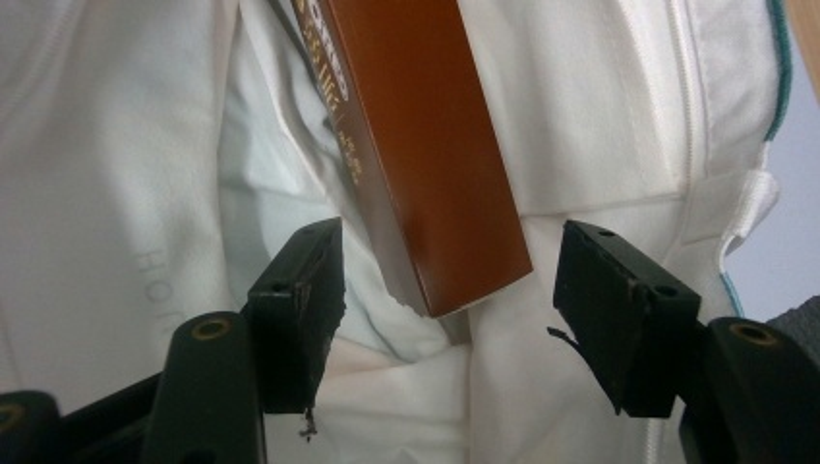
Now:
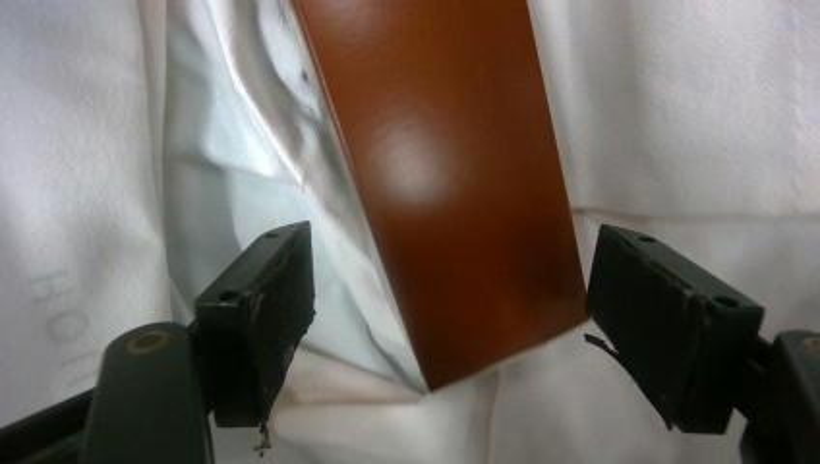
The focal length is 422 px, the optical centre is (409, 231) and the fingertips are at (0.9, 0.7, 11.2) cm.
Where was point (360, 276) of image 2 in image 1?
[364, 271]
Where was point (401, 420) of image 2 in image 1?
[398, 380]
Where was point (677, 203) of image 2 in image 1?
[582, 200]
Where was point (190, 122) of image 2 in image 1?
[234, 157]
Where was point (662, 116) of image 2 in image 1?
[565, 144]
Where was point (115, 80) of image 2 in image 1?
[198, 120]
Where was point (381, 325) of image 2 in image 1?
[381, 312]
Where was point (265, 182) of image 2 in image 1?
[289, 201]
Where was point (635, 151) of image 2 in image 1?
[551, 169]
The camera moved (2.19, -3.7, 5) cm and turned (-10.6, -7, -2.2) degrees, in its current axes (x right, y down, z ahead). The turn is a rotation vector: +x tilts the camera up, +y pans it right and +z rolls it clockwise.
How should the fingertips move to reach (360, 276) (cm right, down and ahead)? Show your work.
In image 1: (364, 271)
Lens distortion: small
With the camera's turn undone = (364, 271) rotated by (10.6, 7, 2.2) degrees = (416, 192)
Parallax in y = 192 - 276 = -84 px
Pixels from centre = 192 - 231 = -39 px
Depth = (focal length * move down - pixels from centre * move ahead) / parallax = (422 * (-3.7) - (-39) * 5) / (-84) = (-1561.4 - (-195)) / (-84) = -1366.4 / (-84) = 16.3 cm
Right of the camera = (x - centre x) * depth / focal length = (360 - 409) * 16.3 / 422 = -1.9 cm
Down from the camera = (y - centre y) * depth / focal length = (276 - 231) * 16.3 / 422 = 1.7 cm
Offset = (right, down, depth) - fingertips = (-1.9, 1.7, 16.3) - (0.9, 0.7, 11.2) = (-2.8, 1.0, 5.1) cm
Would the fingertips close on that exact spot? no
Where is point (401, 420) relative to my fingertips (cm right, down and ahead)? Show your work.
In image 1: (398, 380)
Lens distortion: small
With the camera's turn undone = (398, 380) rotated by (10.6, 7, 2.2) degrees = (445, 297)
Parallax in y = 297 - 420 = -123 px
Pixels from centre = 297 - 231 = 66 px
Depth = (focal length * move down - pixels from centre * move ahead) / parallax = (422 * (-3.7) - 66 * 5) / (-123) = (-1561.4 - 330) / (-123) = -1891.4 / (-123) = 15.4 cm
Right of the camera = (x - centre x) * depth / focal length = (401 - 409) * 15.4 / 422 = -0.3 cm
Down from the camera = (y - centre y) * depth / focal length = (420 - 231) * 15.4 / 422 = 6.9 cm
Offset = (right, down, depth) - fingertips = (-0.3, 6.9, 15.4) - (0.9, 0.7, 11.2) = (-1.2, 6.2, 4.2) cm
Would the fingertips close on that exact spot? no
